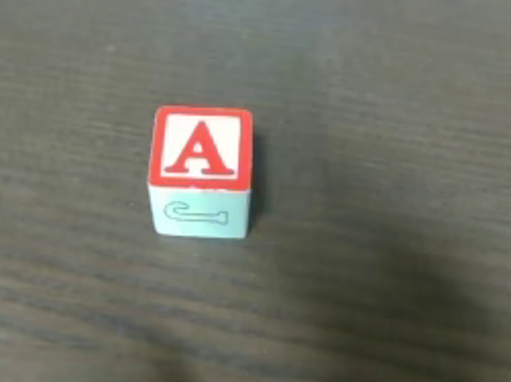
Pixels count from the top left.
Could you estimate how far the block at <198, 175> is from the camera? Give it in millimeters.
193mm
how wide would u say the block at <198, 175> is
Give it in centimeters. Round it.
3cm
